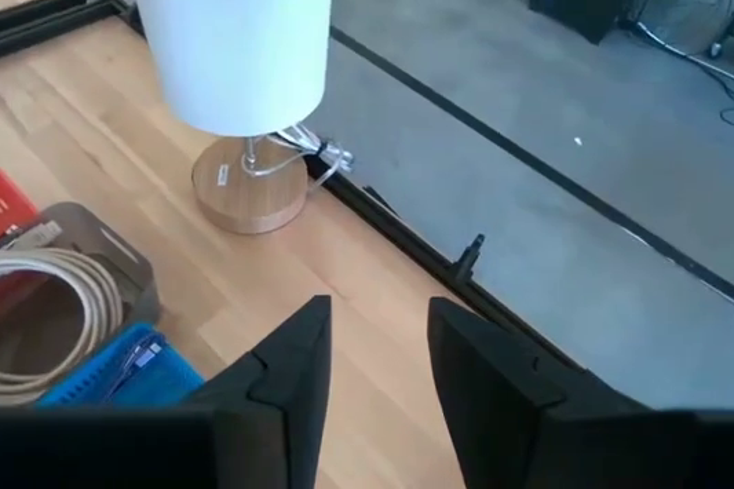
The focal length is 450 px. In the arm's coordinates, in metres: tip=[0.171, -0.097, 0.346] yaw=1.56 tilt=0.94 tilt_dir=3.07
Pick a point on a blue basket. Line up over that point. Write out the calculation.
Blue basket: pixel (161, 383)
Where the gripper would land: (317, 470)
Gap right in the picture ≈ -0.143 m
Gap up in the picture ≈ 0.061 m
Picture right, in the arm's axes = (cos(yaw), sin(yaw)) = (cos(1.56), sin(1.56)) = (0.011, 1.000)
Picture up, in the arm's axes = (-sin(yaw), cos(yaw)) = (-1.000, 0.011)
Move = gap right × picture right + gap up × picture up = -0.143 × (0.011, 1.000) + 0.061 × (-1.000, 0.011) = (-0.063, -0.142) m
New position = tip + move = (0.171, -0.097) + (-0.063, -0.142) = (0.108, -0.239) m
Distance to move = √((-0.063)² + (-0.142)²) = 0.155 m
Lined up already (within 0.02 m)? 0.155 ≥ 0.02, so no
